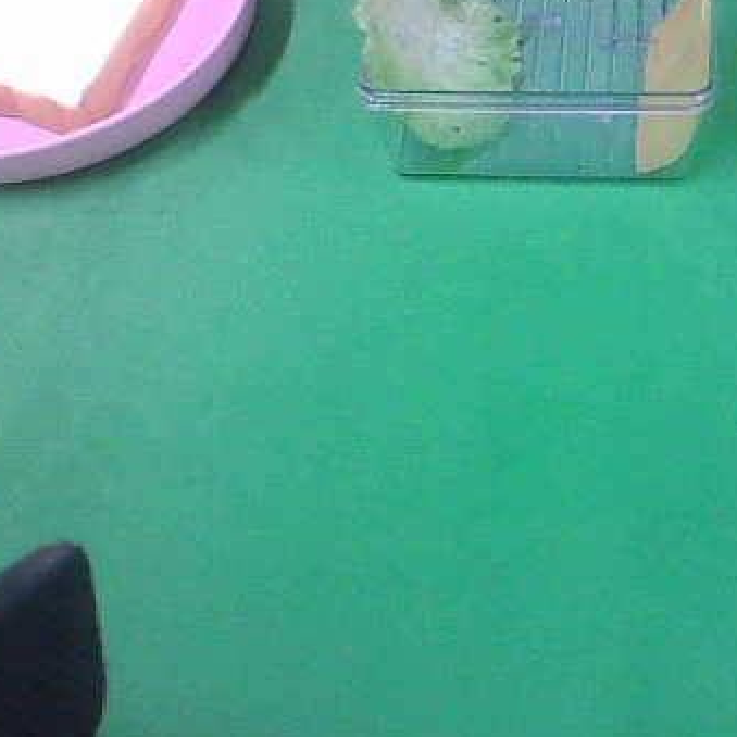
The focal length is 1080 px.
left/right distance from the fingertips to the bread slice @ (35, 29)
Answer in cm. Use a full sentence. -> Centering the tool tip on the bread slice @ (35, 29) calls for a sideways translation of 18.4 centimetres left.
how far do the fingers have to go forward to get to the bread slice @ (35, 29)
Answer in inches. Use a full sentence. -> Counting only the direction the gripper points, the bread slice @ (35, 29) is ahead of the jaw tips by 15.0 inches.
